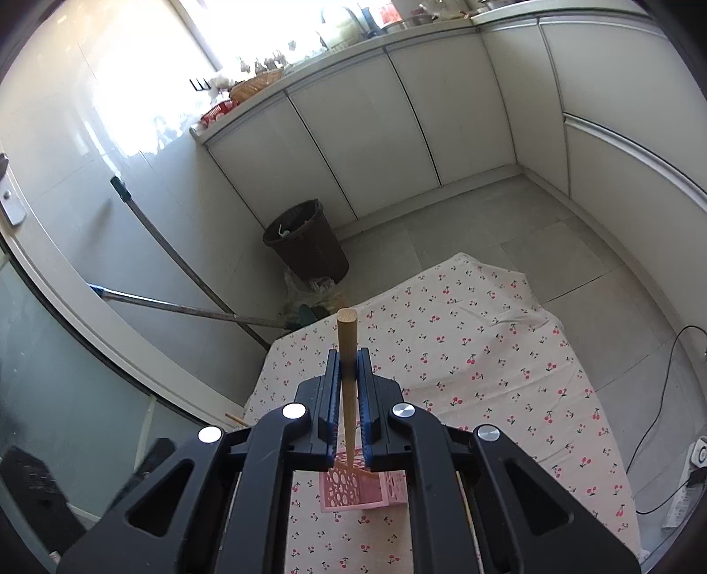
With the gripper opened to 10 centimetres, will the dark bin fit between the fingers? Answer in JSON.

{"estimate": false}

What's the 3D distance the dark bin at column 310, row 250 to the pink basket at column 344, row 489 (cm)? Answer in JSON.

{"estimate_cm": 79.5}

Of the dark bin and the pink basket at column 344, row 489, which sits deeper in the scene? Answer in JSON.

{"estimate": "dark bin"}

